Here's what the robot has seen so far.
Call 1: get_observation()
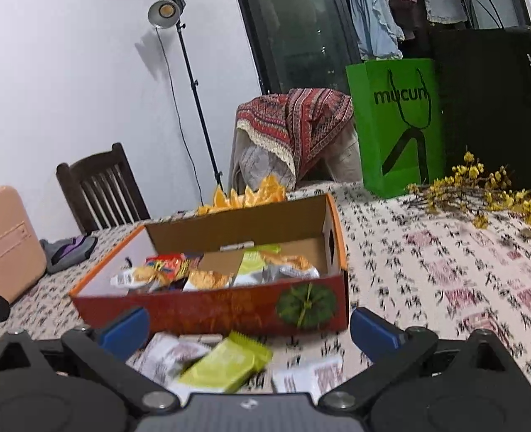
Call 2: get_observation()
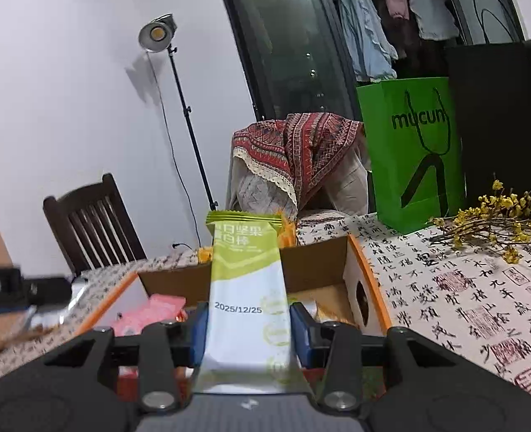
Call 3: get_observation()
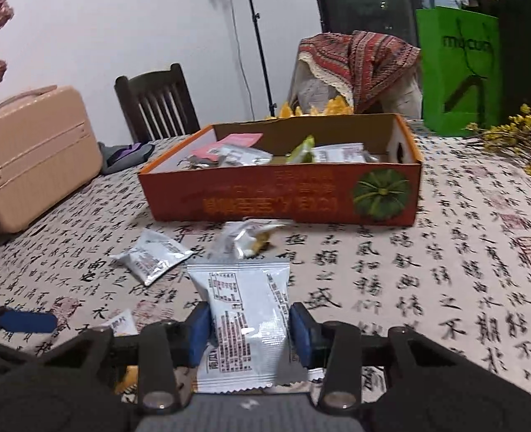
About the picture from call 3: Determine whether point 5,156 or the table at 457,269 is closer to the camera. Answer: the table at 457,269
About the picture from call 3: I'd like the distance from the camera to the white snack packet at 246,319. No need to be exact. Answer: 13cm
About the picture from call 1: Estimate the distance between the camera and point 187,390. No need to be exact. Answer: 22cm
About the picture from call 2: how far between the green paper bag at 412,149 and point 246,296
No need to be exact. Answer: 46cm
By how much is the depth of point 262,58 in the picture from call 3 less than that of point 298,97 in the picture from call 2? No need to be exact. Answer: 26cm
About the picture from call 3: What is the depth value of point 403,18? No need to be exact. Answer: 158cm
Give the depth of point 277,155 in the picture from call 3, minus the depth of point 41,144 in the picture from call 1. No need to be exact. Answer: -26cm
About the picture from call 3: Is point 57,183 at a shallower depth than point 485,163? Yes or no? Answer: no
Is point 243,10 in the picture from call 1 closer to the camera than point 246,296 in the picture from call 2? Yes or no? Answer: no
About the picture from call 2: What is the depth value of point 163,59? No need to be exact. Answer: 160cm
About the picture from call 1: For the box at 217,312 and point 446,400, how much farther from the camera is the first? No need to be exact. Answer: 24cm
